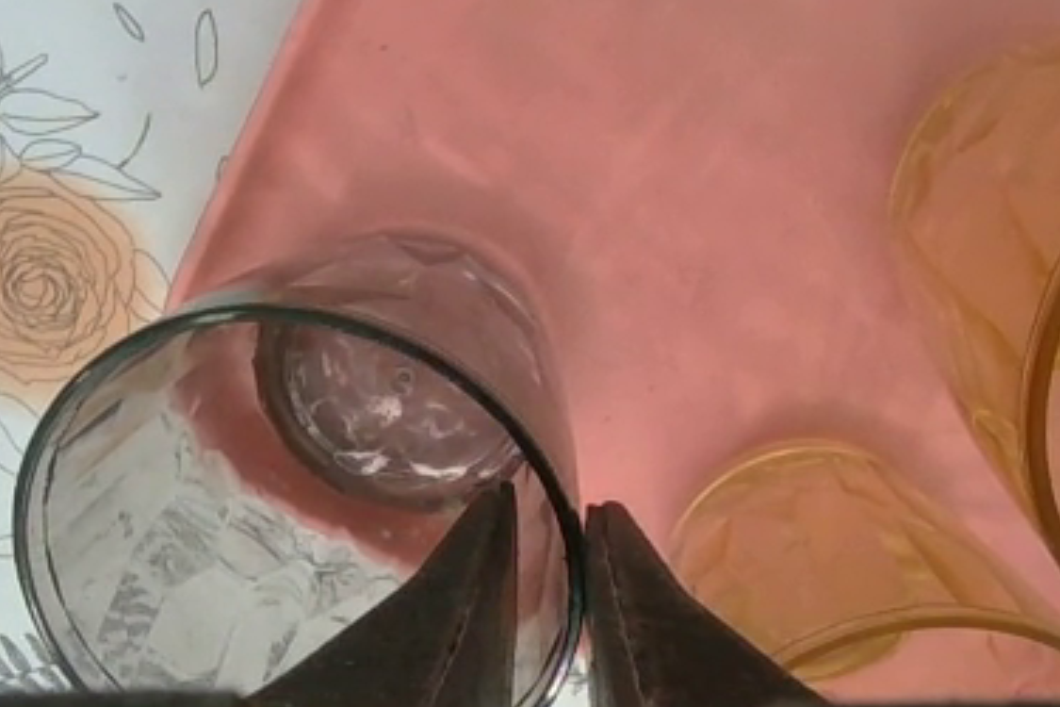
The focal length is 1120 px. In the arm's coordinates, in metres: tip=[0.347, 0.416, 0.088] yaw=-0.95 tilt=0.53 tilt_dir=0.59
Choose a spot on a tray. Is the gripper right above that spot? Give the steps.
Tray: at (756, 43)
Where the gripper would land: (547, 358)
Error right in the image ≈ 0.036 m
Error up in the image ≈ 0.059 m
Image right, in the arm's axes = (cos(yaw), sin(yaw)) = (cos(-0.95), sin(-0.95)) = (0.582, -0.813)
Image up, in the arm's axes = (-sin(yaw), cos(yaw)) = (0.813, 0.582)
Move = error right × image right + error up × image up = 0.036 × (0.582, -0.813) + 0.059 × (0.813, 0.582) = (0.069, 0.005) m
Goal = tip + move = (0.347, 0.416) + (0.069, 0.005) = (0.416, 0.421) m
Length of the move = √(0.069² + 0.005²) = 0.069 m
Lined up (within 0.02 m)? 0.069 ≥ 0.02, so no
